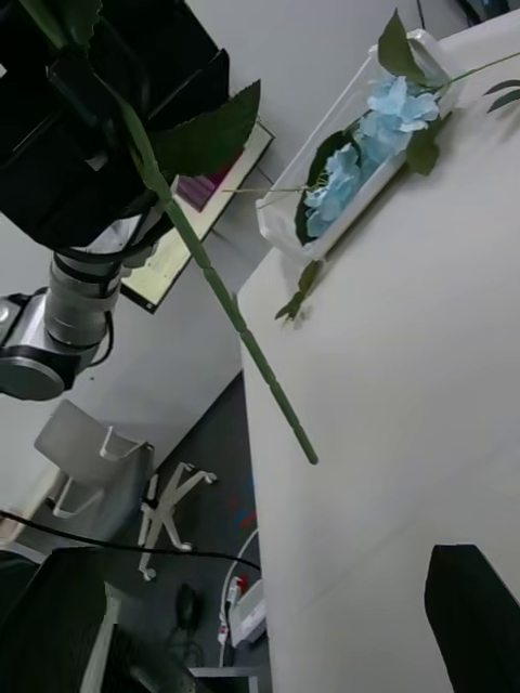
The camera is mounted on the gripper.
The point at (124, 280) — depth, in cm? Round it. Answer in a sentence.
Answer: The estimated depth of the point at (124, 280) from the camera is 199 cm.
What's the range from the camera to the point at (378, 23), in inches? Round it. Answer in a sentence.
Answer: From where the picture was taken, the point at (378, 23) is about 82 in away.
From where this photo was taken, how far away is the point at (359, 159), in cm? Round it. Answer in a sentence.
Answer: The point at (359, 159) appears at a camera distance of 72 cm.
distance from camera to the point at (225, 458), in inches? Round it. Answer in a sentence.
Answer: The z-distance from the camera to the point at (225, 458) is 97 in.
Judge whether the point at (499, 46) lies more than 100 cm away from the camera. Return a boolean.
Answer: false
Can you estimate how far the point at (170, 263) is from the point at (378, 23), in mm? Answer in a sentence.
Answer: distance from the point at (378, 23) to the point at (170, 263) is roughly 1582 mm
